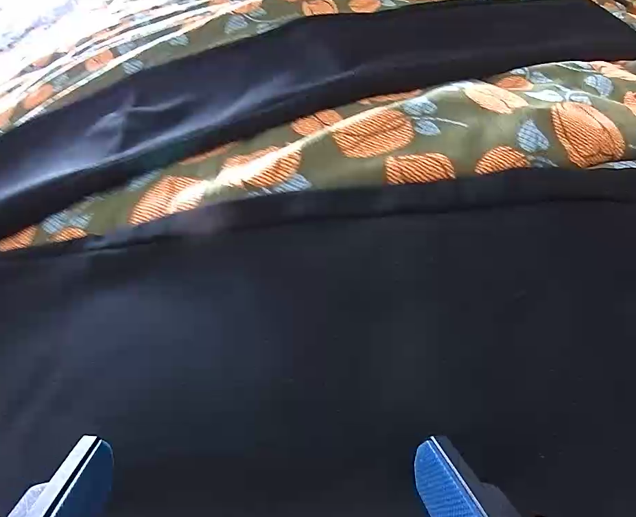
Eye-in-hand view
Comparing the point at (318, 433) with the point at (123, 65), the nearer to the camera is the point at (318, 433).
The point at (135, 210) is at a depth of 8.6 inches.
The camera sees the point at (165, 358) at a depth of 5.7 inches.
The depth at the point at (297, 454) is 4.6 inches.
In camera coordinates, the point at (485, 285) has a depth of 5.7 inches.
In this image, the depth of the point at (606, 380) is roughly 4.5 inches.
